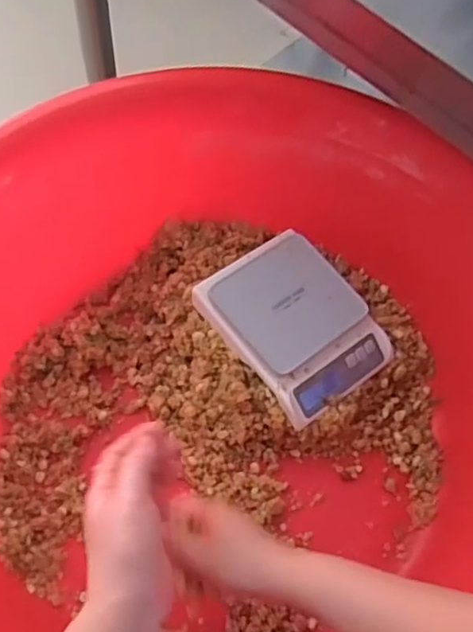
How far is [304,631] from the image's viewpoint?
536 millimetres

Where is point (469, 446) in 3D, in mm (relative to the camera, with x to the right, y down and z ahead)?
(239, 136, 611)

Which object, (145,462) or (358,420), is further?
(358,420)

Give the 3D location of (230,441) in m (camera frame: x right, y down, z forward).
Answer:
(-0.006, 0.134, 0.612)

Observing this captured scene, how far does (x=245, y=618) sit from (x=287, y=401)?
0.219 meters

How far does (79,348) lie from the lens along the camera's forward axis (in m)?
0.629

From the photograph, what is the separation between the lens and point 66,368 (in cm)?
63.6

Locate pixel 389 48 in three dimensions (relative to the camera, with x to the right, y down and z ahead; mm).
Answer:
(116, -201, 507)

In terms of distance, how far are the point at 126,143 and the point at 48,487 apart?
1.185 feet

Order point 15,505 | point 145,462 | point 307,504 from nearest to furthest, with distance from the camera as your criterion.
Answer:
point 145,462 < point 15,505 < point 307,504

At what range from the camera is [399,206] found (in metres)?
0.651

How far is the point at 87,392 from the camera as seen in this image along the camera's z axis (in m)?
0.629

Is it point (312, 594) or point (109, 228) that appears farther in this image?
point (109, 228)

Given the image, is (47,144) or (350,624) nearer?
(350,624)

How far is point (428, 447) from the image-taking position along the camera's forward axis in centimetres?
64.2

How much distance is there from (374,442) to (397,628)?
0.944 feet

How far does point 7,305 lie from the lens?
1.997ft

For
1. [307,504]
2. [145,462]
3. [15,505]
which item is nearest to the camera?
[145,462]

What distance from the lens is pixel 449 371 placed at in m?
0.656

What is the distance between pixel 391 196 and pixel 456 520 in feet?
1.103

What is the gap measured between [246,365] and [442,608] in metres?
0.312

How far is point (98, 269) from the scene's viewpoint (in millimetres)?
685

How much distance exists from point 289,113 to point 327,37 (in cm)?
8.8
